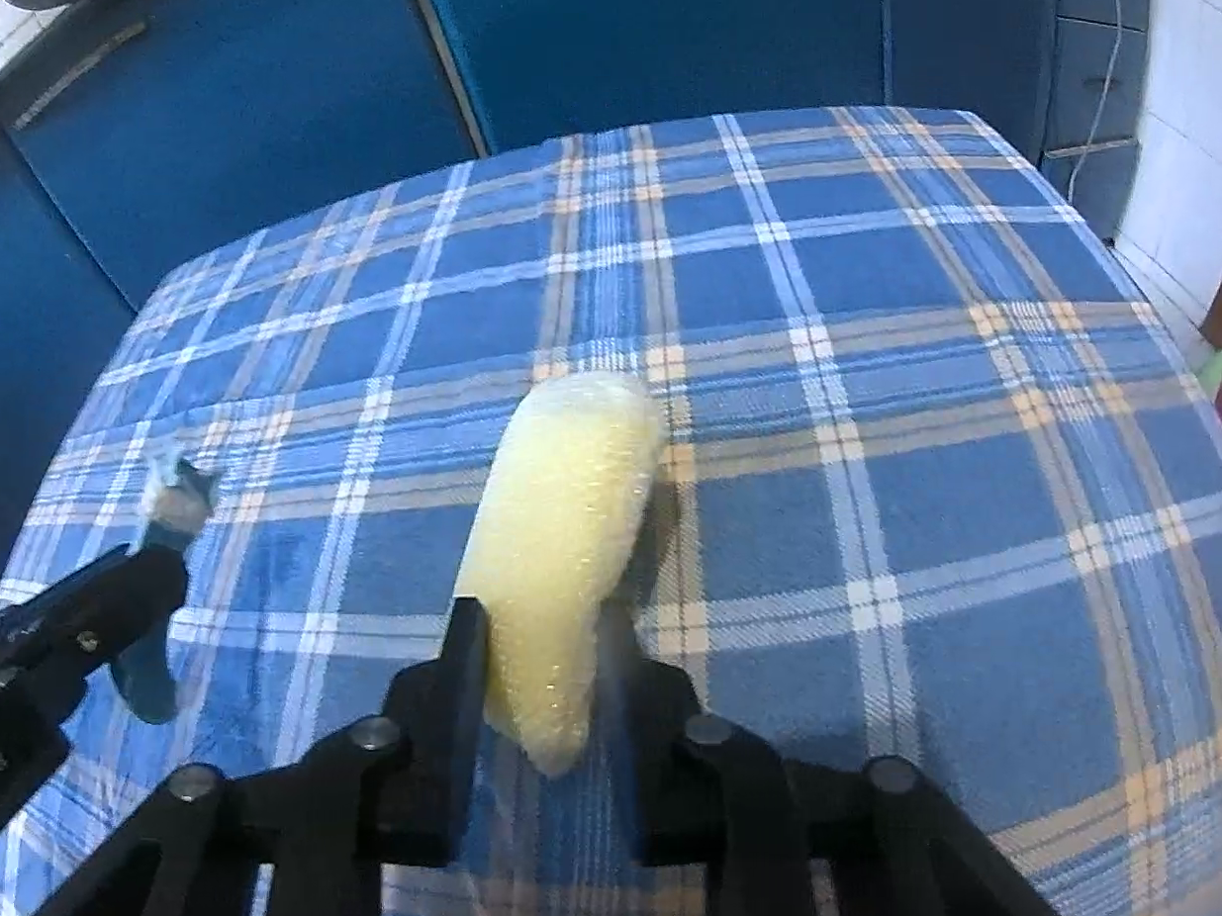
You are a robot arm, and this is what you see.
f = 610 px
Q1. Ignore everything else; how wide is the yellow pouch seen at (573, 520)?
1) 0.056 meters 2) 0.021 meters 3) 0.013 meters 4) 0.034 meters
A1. 4

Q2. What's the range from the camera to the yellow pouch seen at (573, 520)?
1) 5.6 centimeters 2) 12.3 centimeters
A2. 2

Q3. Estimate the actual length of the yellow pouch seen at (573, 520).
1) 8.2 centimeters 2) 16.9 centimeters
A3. 1

